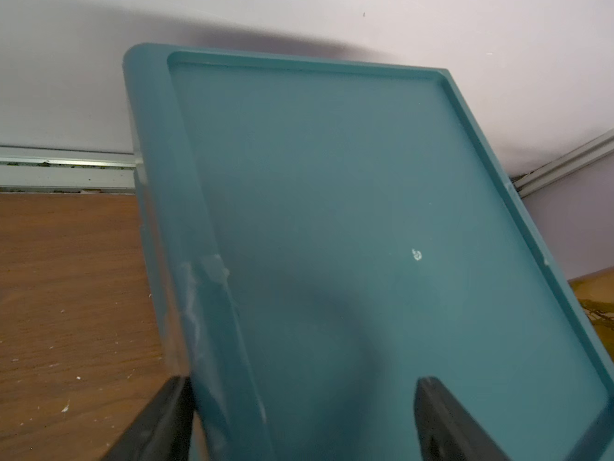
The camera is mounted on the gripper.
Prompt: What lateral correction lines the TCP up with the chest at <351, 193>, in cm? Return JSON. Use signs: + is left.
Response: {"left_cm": -1.7}

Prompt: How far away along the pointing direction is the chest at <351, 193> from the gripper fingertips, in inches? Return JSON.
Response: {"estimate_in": 2.5}

